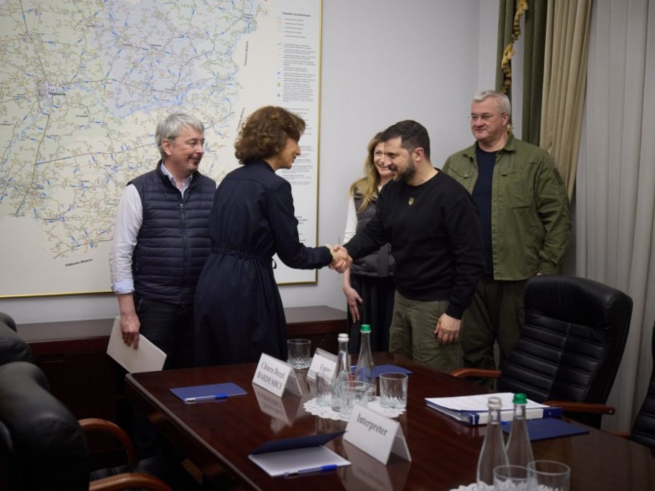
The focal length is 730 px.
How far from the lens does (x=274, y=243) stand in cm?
309

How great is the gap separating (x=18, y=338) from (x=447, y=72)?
149 inches

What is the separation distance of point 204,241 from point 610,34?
7.82 ft

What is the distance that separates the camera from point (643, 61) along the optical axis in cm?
365

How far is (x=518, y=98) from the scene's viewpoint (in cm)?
462

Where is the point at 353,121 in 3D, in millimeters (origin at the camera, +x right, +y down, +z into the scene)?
(164, -784, 4639)

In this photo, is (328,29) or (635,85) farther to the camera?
(328,29)

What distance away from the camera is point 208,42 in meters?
4.18

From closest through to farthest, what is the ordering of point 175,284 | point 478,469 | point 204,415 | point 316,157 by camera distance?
point 478,469, point 204,415, point 175,284, point 316,157

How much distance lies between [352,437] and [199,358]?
1398 mm

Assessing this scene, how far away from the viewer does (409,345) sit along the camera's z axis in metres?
3.43

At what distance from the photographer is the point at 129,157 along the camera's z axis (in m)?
4.02

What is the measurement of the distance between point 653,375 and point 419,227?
1.21 m

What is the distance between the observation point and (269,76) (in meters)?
4.36

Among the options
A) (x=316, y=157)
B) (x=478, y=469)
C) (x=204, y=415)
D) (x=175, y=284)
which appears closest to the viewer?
(x=478, y=469)

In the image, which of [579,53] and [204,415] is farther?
[579,53]

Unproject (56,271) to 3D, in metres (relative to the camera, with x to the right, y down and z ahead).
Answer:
(-1.44, 0.14, 3.91)

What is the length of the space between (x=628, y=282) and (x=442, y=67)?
1.98 m

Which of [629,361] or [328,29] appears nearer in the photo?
[629,361]

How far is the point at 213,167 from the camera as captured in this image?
4.25 m

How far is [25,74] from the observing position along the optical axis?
3778mm

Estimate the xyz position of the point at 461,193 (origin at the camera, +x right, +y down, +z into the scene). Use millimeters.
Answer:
(594, -232, 3221)

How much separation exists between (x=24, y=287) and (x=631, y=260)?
3145mm
